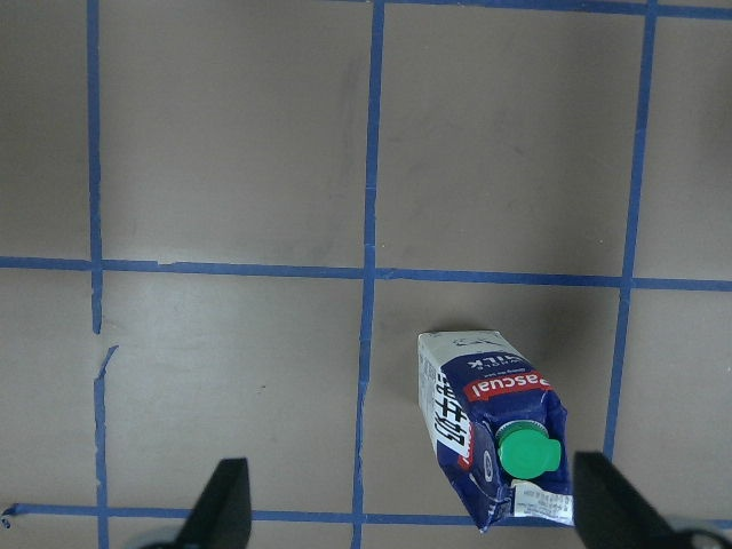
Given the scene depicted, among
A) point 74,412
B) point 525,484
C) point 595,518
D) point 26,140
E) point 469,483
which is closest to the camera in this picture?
point 595,518

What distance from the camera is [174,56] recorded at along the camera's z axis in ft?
1.496

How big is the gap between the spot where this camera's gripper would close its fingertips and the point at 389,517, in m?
0.402

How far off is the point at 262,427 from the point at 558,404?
0.291m

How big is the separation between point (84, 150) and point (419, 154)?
294 mm

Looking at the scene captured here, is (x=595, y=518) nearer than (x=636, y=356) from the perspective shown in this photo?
Yes

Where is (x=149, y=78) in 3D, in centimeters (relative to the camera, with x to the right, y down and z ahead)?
(-18.9, -16.9, 45.8)

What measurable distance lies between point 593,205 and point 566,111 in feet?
0.285

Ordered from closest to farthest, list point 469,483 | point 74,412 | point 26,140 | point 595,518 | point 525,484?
1. point 595,518
2. point 525,484
3. point 469,483
4. point 26,140
5. point 74,412

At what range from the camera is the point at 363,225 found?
18.91 inches

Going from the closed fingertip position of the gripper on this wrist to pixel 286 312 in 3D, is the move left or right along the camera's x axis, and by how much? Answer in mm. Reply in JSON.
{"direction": "left", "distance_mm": 87}

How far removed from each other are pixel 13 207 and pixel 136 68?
0.546ft

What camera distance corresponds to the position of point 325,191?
1.559 ft

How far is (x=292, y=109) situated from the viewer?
464mm

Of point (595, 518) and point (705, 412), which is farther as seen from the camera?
point (705, 412)

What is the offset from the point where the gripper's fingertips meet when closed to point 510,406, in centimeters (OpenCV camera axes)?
(7.3, 2.1, 15.8)

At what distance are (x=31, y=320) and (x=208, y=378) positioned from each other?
169 millimetres

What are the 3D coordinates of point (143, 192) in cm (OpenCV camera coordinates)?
(-19.9, -7.3, 47.1)

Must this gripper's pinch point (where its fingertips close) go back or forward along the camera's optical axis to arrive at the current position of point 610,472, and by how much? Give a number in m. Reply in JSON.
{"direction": "back", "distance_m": 0.030}

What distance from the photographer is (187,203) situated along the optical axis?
47.4cm

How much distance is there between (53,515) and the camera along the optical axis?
1.681ft

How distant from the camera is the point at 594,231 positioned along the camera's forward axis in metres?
0.485

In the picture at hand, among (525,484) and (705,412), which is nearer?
(525,484)

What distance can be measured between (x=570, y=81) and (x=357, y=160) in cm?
19.9

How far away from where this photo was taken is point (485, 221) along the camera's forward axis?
0.482 m

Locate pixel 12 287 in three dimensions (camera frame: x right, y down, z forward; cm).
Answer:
(-32.3, 1.2, 48.1)

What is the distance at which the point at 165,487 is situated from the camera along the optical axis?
20.12 inches
